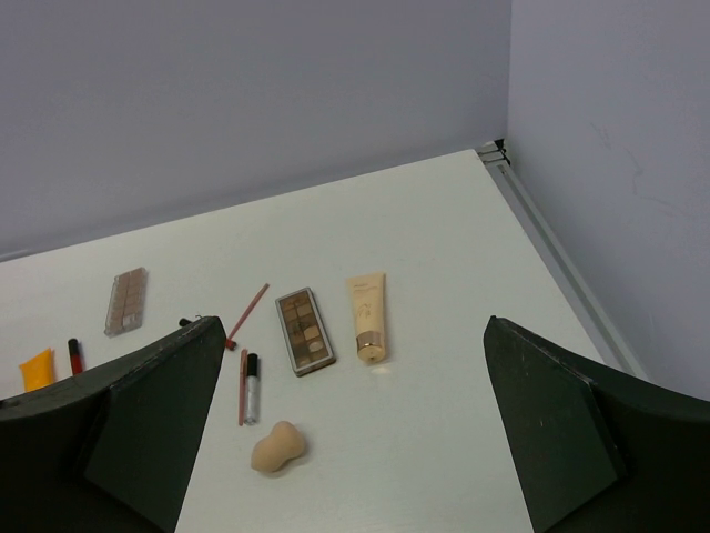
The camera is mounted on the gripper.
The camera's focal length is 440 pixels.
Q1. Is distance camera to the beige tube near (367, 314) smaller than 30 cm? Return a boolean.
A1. false

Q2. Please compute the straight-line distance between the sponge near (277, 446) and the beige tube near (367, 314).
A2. approx. 18.0 cm

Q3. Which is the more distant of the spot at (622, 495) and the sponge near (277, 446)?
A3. the sponge near (277, 446)

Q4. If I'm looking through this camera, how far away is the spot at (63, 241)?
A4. approx. 86.8 cm

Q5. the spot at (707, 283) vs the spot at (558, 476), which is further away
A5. the spot at (707, 283)

